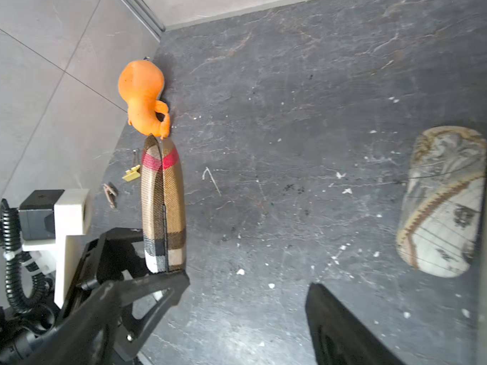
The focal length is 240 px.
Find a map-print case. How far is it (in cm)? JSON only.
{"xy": [441, 202], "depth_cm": 25.6}
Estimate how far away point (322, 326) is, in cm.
8.3
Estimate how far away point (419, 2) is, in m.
0.372
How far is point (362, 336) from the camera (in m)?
0.066
